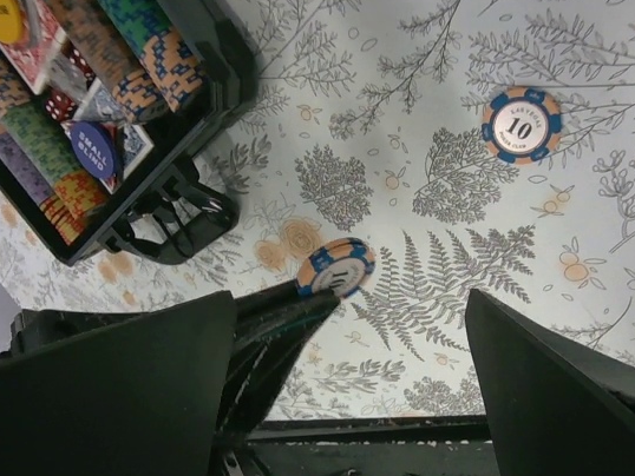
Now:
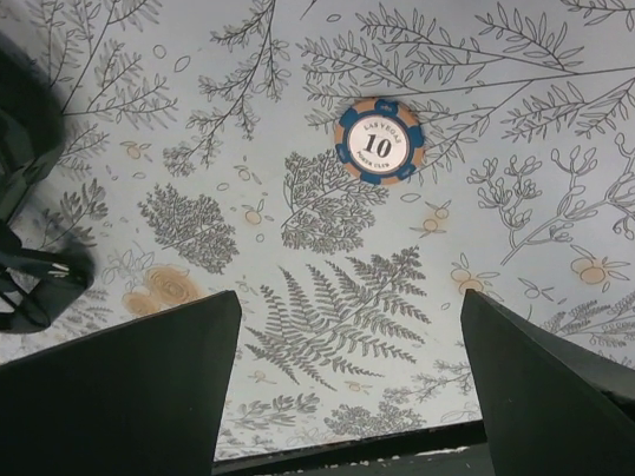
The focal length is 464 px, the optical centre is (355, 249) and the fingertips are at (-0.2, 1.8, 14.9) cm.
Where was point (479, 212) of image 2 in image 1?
[598, 199]
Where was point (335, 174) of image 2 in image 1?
[475, 151]
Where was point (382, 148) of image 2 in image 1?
[522, 131]
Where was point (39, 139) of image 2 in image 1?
[244, 90]
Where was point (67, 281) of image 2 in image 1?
[218, 218]
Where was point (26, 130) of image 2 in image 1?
[240, 81]
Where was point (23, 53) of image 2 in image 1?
[243, 27]
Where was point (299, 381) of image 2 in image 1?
[391, 346]
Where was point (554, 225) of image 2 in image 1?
out of view
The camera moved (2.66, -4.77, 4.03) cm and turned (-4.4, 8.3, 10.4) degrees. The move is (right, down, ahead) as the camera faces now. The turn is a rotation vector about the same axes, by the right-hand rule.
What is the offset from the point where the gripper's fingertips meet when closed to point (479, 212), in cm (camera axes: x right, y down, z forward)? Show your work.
Match in image 1: (598, 199)
Lens distortion: small
Without the rotation = (598, 199) rotated by (4.4, -8.3, -10.4) degrees = (506, 131)
Disparity in y = 131 - 212 = -81 px
Pixels from centre = 131 - 249 = -118 px
Depth = (focal length * move down - pixels from centre * move ahead) / disparity = (464 * (-4.77) - (-118) * 4.03) / (-81) = (-2213.28 - (-475.54)) / (-81) = -1737.74 / (-81) = 21.5 cm
Right of the camera = (x - centre x) * depth / focal length = (479 - 355) * 21.5 / 464 = 5.7 cm
Down from the camera = (y - centre y) * depth / focal length = (212 - 249) * 21.5 / 464 = -1.7 cm
From the fingertips = (right, down, depth) - fingertips = (5.7, -1.7, 21.5) - (-0.2, 1.8, 14.9) = (5.9, -3.5, 6.6) cm
Would closing now pinch that exact spot? no
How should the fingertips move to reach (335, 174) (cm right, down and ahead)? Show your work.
Match in image 1: (475, 151)
Lens distortion: small
Without the rotation = (475, 151) rotated by (4.4, -8.3, -10.4) degrees = (385, 102)
Disparity in y = 102 - 174 = -72 px
Pixels from centre = 102 - 249 = -147 px
Depth = (focal length * move down - pixels from centre * move ahead) / disparity = (464 * (-4.77) - (-147) * 4.03) / (-72) = (-2213.28 - (-592.41)) / (-72) = -1620.87 / (-72) = 22.5 cm
Right of the camera = (x - centre x) * depth / focal length = (335 - 355) * 22.5 / 464 = -1.0 cm
Down from the camera = (y - centre y) * depth / focal length = (174 - 249) * 22.5 / 464 = -3.6 cm
From the fingertips = (right, down, depth) - fingertips = (-1.0, -3.6, 22.5) - (-0.2, 1.8, 14.9) = (-0.8, -5.4, 7.6) cm
Would closing now pinch that exact spot? no
